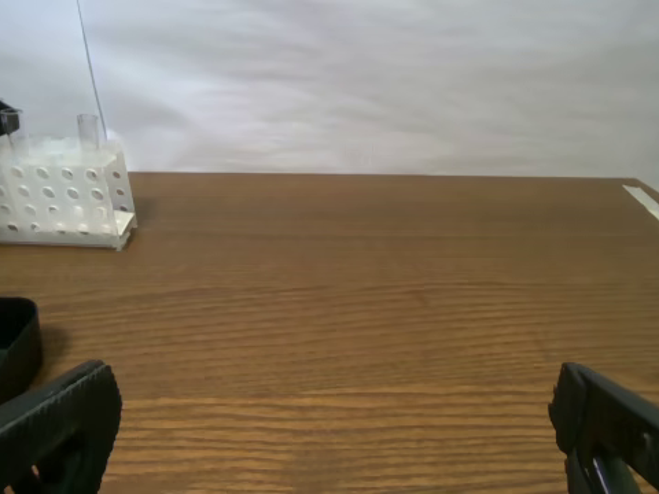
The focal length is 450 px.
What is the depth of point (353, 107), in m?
0.59
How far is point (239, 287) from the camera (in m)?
0.41
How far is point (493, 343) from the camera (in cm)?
36.3
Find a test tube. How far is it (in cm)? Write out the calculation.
Pixel: (11, 115)
Opposite edges: (9, 109), (22, 158)
Size in pixels = sqrt((22 - 9)**2 + (158 - 109)**2) = 51 px
Physical size ~ 4.4 cm
Depth = focal length * physical size / size in pixels = 450 * 4.4 / 51 = 38.8 cm
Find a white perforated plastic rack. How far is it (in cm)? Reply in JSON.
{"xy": [48, 196], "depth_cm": 41.7}
